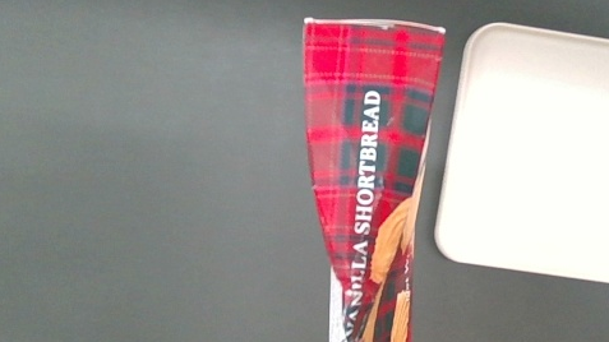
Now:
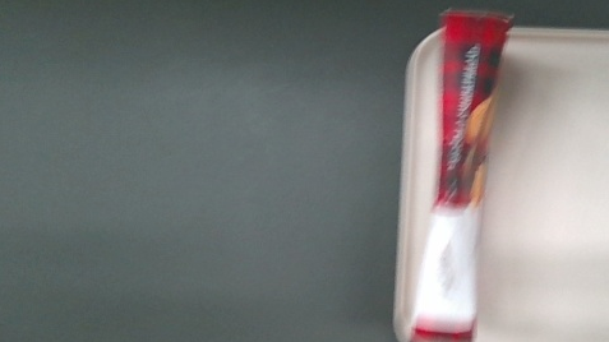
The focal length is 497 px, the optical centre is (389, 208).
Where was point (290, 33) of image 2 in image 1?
[374, 13]
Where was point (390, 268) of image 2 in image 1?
[432, 199]
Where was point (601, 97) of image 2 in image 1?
[597, 87]
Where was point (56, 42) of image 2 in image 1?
out of view
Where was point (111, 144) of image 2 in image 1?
[219, 85]
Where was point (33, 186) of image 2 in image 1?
[149, 113]
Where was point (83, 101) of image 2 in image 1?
[198, 47]
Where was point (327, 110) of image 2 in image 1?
hidden
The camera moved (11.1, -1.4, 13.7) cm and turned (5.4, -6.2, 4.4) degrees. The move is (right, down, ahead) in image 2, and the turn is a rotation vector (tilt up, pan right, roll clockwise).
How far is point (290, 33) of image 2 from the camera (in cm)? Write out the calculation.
In image 1: (374, 13)
Lens distortion: small
Corrected for the turn = (374, 13) rotated by (-5.4, 6.2, -4.4) degrees = (415, 65)
Parallax in x = 415 − 290 = 125 px
Pixels from centre = 415 − 389 = 26 px
Depth = (focal length × move right − pixels from centre × move ahead) ÷ parallax = (497 × 11.1 − 26 × 13.7) ÷ 125 = (5516.7 − 356.2) ÷ 125 = 5160.5 ÷ 125 = 41.3 cm
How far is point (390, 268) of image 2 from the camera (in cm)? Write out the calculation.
In image 1: (432, 199)
Lens distortion: small
Corrected for the turn = (432, 199) rotated by (-5.4, 6.2, -4.4) degrees = (488, 241)
Parallax in x = 488 − 390 = 98 px
Pixels from centre = 488 − 389 = 99 px
Depth = (focal length × move right − pixels from centre × move ahead) ÷ parallax = (497 × 11.1 − 99 × 13.7) ÷ 98 = (5516.7 − 1356.3) ÷ 98 = 4160.4 ÷ 98 = 42.5 cm
